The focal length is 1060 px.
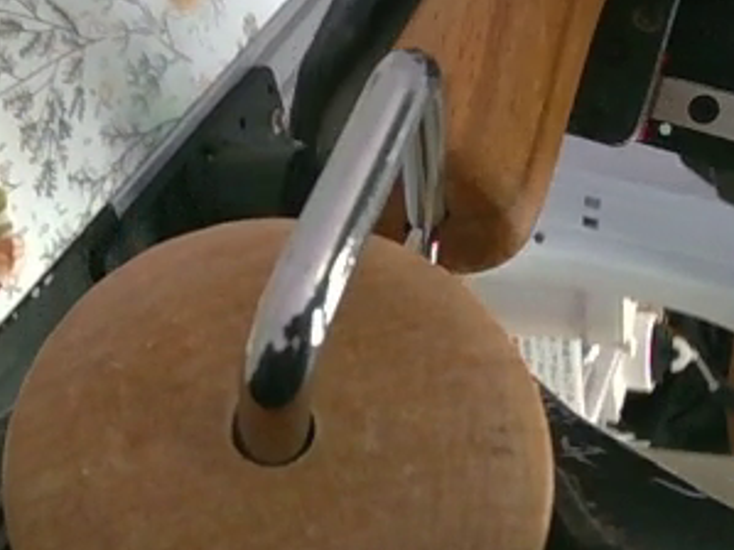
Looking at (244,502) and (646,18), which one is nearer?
(244,502)

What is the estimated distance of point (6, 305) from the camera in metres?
0.45

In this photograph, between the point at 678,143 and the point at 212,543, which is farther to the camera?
the point at 678,143

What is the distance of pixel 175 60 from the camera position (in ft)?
1.83

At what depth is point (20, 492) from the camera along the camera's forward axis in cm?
7.4

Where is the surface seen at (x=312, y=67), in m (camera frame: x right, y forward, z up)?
(-0.008, 0.158, 0.031)

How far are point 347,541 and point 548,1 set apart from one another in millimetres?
122

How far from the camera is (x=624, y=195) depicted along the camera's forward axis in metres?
0.53

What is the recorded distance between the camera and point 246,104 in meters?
0.61

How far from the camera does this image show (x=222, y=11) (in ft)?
1.97

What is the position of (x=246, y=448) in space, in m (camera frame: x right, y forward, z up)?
(-0.008, 0.074, -0.012)

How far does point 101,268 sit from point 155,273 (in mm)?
436

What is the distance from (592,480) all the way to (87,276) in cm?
43.7

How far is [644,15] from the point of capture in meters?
0.20

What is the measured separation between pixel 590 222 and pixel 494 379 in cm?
44.9

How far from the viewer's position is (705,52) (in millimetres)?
212

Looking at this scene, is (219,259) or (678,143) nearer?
(219,259)

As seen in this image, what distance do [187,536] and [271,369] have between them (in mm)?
12

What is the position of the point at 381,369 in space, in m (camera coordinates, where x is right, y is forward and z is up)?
(0.001, 0.079, -0.007)

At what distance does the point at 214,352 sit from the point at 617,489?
3.5 centimetres

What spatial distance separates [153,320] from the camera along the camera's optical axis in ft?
0.27
